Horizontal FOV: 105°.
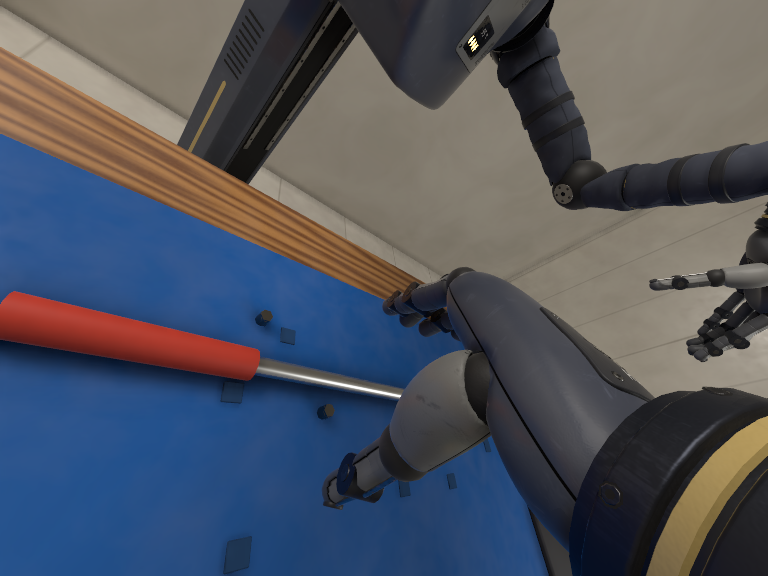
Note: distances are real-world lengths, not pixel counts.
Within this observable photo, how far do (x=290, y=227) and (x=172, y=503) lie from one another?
29.9cm

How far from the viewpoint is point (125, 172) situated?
268 millimetres

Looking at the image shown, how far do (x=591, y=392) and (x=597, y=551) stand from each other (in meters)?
0.031

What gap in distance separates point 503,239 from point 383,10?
7.133ft

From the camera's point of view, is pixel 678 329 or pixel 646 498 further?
pixel 678 329

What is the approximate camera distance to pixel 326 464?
264 mm

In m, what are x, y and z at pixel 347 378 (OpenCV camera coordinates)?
(-0.037, 0.093, 0.304)

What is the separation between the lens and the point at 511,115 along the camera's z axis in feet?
4.908

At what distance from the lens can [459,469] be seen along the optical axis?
15.47 inches

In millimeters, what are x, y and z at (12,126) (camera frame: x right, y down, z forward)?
(-279, -121, 223)

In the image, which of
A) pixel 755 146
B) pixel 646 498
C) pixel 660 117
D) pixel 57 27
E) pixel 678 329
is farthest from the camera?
pixel 678 329

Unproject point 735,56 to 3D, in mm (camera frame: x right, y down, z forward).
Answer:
(1646, -1084, 1390)

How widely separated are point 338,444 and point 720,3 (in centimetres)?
214.4

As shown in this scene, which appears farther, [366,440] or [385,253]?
[385,253]

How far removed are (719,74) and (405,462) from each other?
93.87 inches

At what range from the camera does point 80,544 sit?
0.494 feet

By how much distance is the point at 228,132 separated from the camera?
561 mm

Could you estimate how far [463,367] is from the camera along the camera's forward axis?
0.311ft

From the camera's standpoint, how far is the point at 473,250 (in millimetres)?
2371

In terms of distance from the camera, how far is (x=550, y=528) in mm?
68

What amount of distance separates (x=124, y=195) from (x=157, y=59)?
1.377m

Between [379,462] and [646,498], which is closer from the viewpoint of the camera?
[646,498]

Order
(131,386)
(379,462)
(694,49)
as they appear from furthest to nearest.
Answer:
1. (694,49)
2. (131,386)
3. (379,462)
